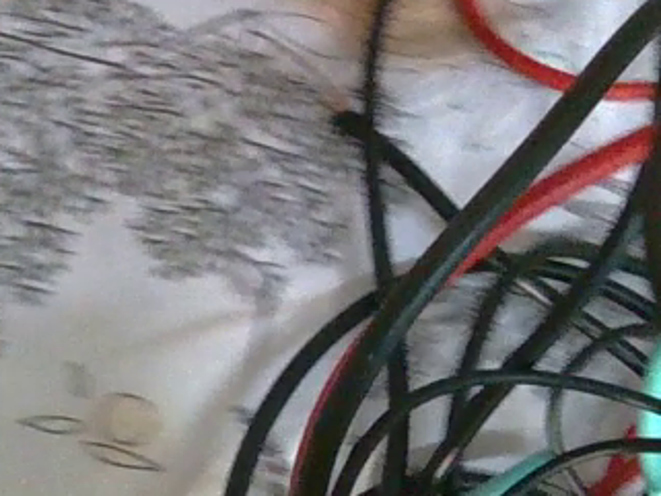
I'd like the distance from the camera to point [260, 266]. 12.1 centimeters.
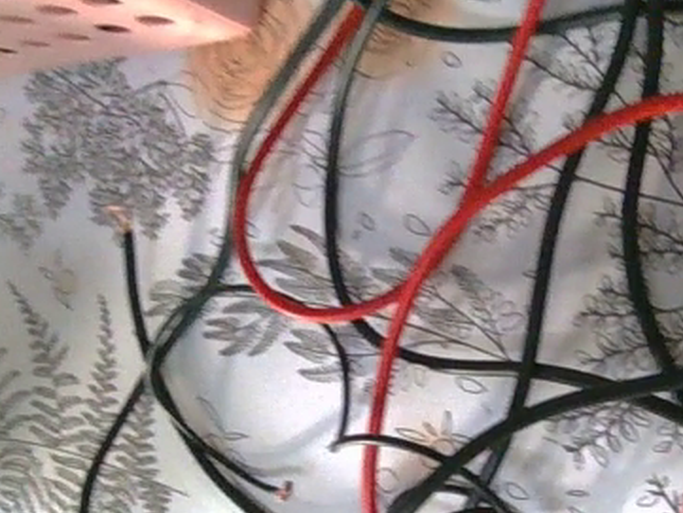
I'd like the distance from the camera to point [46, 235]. 23.4 centimeters.
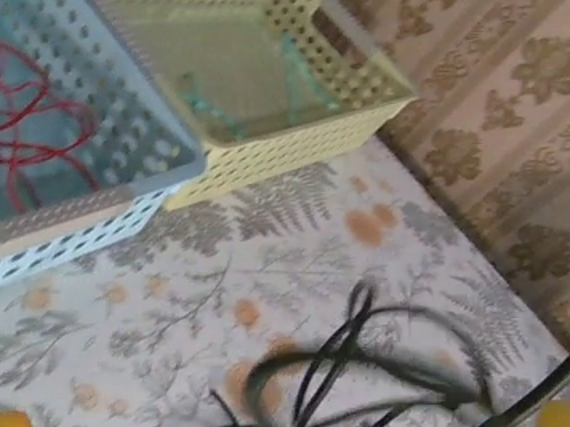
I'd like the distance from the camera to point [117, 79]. 39.4 centimeters.
